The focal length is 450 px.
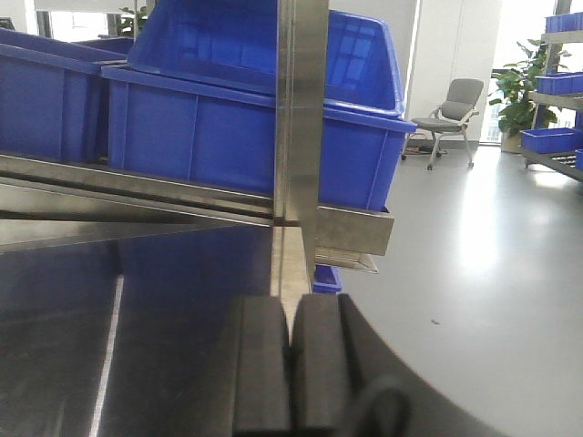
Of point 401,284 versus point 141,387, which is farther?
point 401,284

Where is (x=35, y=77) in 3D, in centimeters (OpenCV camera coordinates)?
(-37.3, -18.3, 66.4)

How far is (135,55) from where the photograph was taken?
0.675 m

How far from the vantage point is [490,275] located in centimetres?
220.3

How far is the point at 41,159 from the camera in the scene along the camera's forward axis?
67.0cm

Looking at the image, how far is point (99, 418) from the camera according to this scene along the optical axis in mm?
298

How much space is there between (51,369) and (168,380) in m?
0.090

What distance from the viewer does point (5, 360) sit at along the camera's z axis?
35.1 centimetres

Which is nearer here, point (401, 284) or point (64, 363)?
point (64, 363)

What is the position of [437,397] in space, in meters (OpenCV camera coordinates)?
(0.024, 0.032, 0.076)

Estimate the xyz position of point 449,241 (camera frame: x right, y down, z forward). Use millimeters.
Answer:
(894, 220, 2580)

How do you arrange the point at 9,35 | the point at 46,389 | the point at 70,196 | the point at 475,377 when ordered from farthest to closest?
the point at 475,377 > the point at 9,35 > the point at 70,196 > the point at 46,389

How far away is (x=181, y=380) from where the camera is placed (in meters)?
0.338

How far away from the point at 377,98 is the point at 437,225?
7.037ft

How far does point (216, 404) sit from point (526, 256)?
2650 millimetres

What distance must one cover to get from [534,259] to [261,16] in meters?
2.077

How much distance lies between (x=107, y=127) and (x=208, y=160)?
0.582 feet

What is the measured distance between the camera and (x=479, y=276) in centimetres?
219.2

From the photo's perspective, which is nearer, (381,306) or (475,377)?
(475,377)

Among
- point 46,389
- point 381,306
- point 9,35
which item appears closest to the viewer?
point 46,389

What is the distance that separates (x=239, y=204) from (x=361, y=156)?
0.206m

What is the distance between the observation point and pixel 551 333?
1.753 meters

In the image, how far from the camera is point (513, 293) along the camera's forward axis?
2044mm
